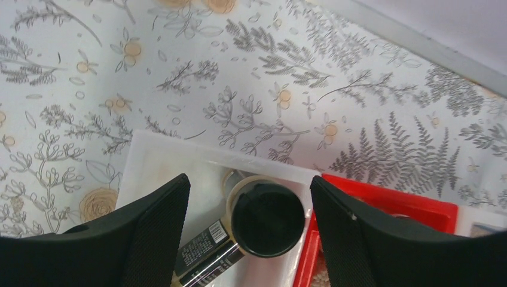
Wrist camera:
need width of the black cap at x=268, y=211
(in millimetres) 39 millimetres
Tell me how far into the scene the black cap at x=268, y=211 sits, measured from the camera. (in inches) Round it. 5 inches
